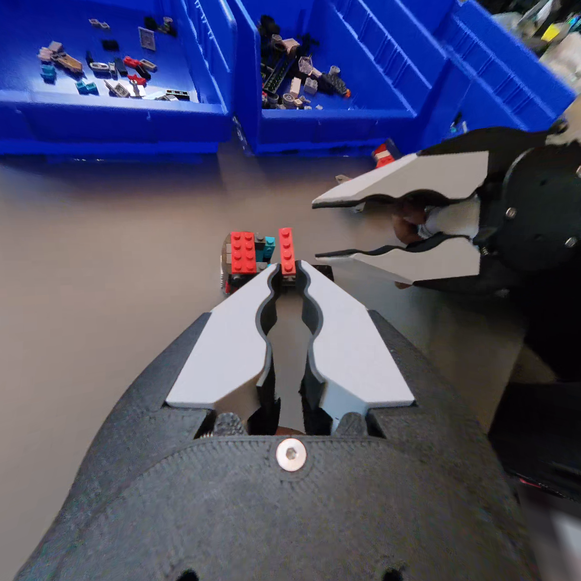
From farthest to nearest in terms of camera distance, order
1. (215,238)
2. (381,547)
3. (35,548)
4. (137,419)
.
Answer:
(215,238) > (35,548) > (137,419) > (381,547)

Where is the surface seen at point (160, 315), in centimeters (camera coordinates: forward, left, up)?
(17.8, 9.5, -1.8)

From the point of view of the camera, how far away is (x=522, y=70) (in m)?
0.355

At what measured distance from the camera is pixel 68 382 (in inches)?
5.85

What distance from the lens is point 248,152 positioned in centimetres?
26.8

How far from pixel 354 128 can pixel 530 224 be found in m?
0.199

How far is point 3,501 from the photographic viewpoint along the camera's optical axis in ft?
0.404

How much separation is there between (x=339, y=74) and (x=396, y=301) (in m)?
0.363

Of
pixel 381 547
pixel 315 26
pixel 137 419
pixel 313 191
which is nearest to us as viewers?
pixel 381 547

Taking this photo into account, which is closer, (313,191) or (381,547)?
(381,547)

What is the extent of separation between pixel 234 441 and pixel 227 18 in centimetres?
25.1

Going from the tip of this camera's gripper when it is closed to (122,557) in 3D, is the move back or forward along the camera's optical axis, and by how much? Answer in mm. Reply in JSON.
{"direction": "back", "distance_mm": 114}

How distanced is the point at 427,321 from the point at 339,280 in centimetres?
9.4

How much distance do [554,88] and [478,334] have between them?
372 millimetres

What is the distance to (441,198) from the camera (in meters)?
0.149

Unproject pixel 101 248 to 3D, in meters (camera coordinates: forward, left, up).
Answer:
(0.186, 0.144, 0.032)

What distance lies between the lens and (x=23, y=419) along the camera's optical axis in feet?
0.449

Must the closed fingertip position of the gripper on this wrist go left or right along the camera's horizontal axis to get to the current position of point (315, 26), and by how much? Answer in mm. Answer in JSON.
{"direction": "right", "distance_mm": 39}

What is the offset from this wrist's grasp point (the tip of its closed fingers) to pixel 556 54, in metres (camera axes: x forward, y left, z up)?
(0.850, -1.095, 0.955)

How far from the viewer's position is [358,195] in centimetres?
14.6

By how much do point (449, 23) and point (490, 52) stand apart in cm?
10.2

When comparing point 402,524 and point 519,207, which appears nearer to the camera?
point 402,524

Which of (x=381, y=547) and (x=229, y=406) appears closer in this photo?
(x=381, y=547)

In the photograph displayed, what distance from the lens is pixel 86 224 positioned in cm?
19.0

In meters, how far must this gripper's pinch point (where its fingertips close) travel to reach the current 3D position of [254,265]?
0.027

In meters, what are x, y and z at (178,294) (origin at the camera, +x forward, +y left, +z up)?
(0.187, 0.086, -0.003)

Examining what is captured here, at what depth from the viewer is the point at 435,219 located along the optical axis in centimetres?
17.9
